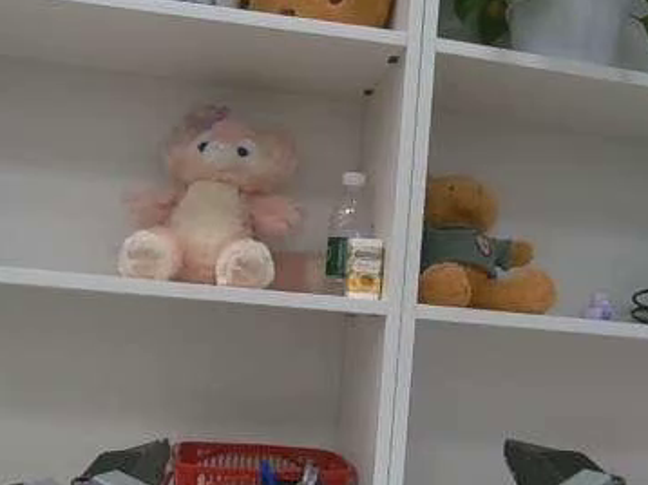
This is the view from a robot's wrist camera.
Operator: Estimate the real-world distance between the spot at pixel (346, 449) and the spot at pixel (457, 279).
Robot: Approx. 0.306 m
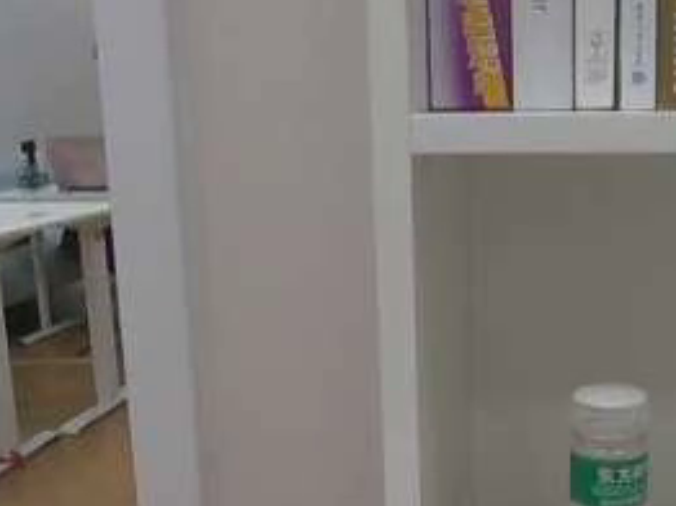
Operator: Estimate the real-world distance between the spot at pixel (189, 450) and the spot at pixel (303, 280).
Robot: Approx. 0.160 m
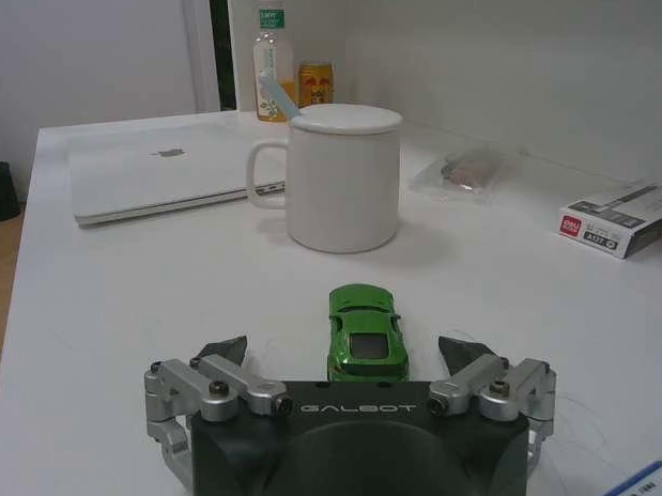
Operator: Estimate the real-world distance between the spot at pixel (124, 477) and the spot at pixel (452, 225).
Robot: Approx. 0.301 m
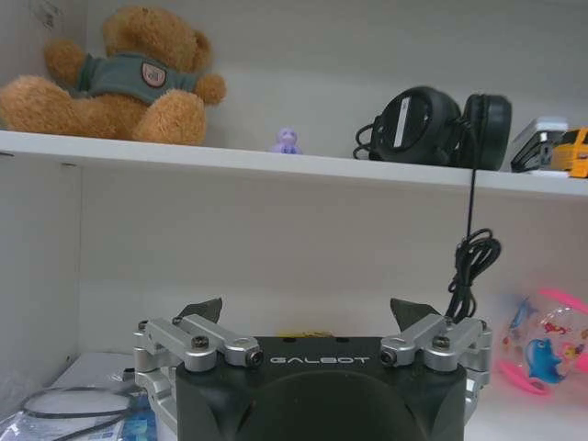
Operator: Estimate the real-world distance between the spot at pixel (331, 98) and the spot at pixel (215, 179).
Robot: Approx. 0.234 m
